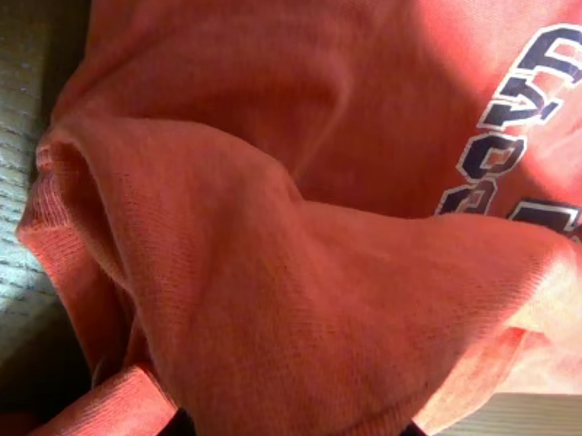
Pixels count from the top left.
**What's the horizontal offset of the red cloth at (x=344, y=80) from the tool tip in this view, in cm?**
1.6 centimetres right

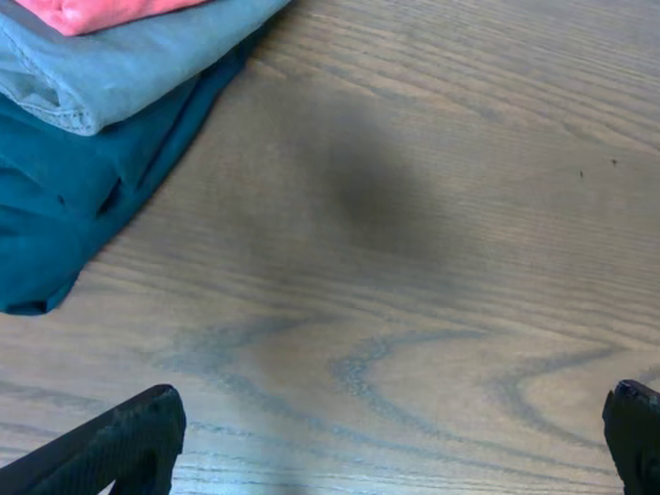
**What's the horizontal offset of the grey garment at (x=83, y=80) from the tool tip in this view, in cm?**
14.6 centimetres left

